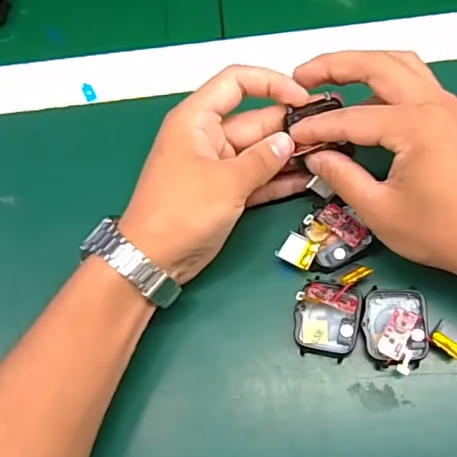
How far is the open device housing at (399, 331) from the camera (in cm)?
30.3
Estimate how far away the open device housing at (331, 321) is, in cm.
30.5
